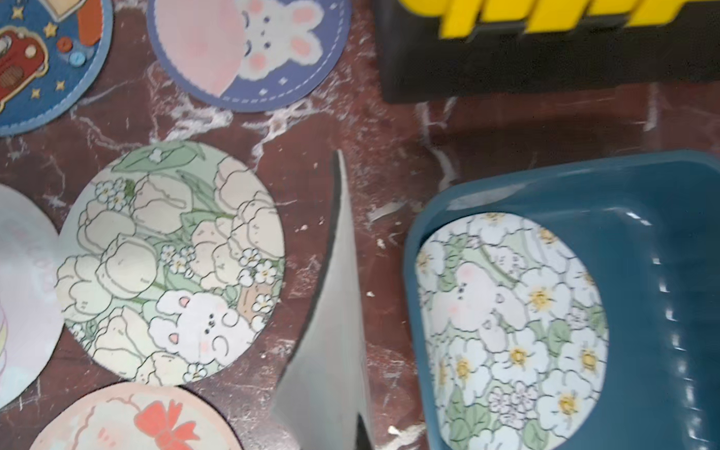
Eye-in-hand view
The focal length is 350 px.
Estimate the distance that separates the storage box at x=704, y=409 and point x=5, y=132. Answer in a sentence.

The actual distance between the storage box at x=704, y=409 and point x=5, y=132 is close to 59.6 cm.

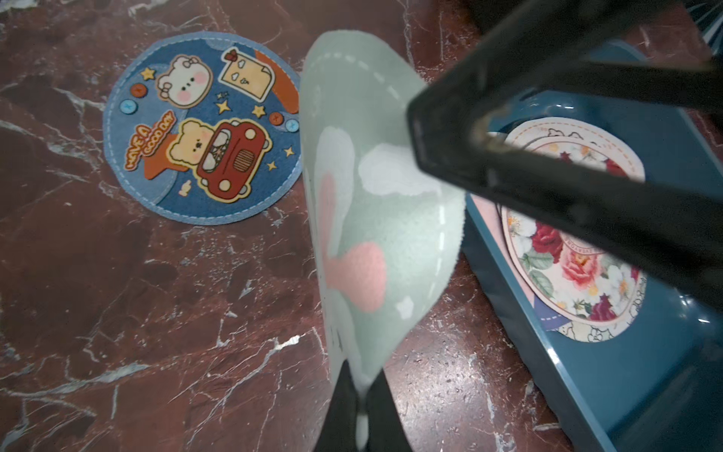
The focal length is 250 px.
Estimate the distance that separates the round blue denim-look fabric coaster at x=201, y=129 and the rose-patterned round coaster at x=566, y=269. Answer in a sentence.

The actual distance between the round blue denim-look fabric coaster at x=201, y=129 and the rose-patterned round coaster at x=566, y=269 is close to 36.3 cm.

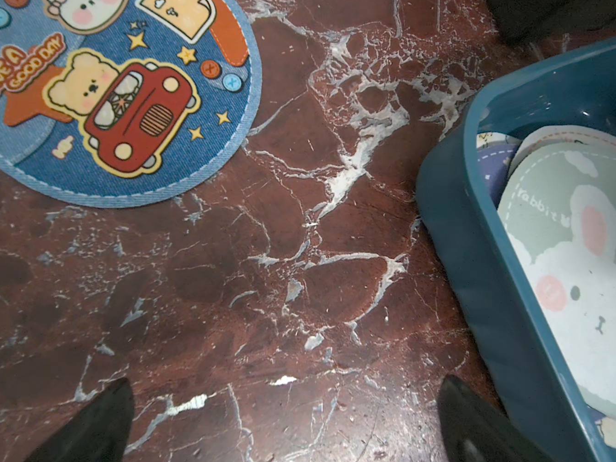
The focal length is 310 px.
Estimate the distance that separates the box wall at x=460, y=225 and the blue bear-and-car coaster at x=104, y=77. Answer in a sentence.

The actual distance between the box wall at x=460, y=225 and the blue bear-and-car coaster at x=104, y=77 is close to 23.1 cm.

